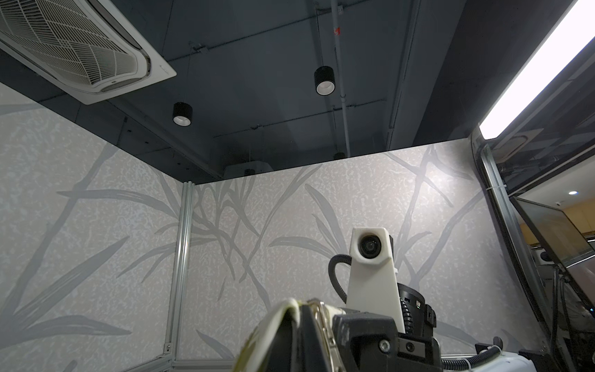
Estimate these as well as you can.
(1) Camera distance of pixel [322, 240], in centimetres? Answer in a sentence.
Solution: Along the camera's viewing axis, pixel [322, 240] is 76.5 centimetres out.
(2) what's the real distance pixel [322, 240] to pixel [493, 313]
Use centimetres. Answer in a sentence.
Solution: The segment joining pixel [322, 240] and pixel [493, 313] has a length of 47.5 centimetres.
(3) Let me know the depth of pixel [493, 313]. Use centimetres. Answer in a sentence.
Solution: From where the picture was taken, pixel [493, 313] is about 59.8 centimetres away.
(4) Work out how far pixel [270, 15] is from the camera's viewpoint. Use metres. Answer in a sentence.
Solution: Pixel [270, 15] is at a depth of 2.420 metres.
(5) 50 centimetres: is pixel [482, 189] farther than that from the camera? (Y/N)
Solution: Y.
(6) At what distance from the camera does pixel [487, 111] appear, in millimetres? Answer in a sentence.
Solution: From the lens, pixel [487, 111] is about 604 millimetres away.
